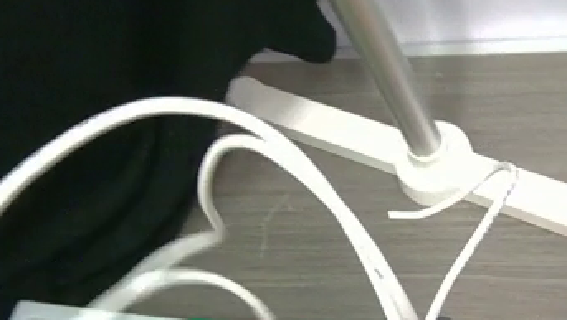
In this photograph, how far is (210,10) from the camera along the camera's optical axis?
1.474ft

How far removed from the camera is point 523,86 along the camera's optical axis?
549mm

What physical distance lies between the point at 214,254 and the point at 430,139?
191 mm

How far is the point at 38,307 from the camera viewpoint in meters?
0.477

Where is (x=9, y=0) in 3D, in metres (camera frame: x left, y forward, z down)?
(0.126, 0.384, -0.074)

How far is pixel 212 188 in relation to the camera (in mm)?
589

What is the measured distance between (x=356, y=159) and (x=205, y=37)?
0.157 metres

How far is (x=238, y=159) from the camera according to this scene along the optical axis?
0.598m

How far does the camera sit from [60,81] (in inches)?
17.16

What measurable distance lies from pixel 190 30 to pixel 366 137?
158mm

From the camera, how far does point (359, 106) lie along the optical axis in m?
0.588

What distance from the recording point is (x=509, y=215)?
1.605 ft

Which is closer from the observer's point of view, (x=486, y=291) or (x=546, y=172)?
(x=486, y=291)

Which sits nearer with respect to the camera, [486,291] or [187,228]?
[486,291]

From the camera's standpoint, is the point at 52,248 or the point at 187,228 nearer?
the point at 52,248

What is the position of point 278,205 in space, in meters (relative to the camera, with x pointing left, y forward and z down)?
(0.001, 0.560, 0.036)

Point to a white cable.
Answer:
(280,145)

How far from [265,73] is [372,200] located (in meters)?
0.168
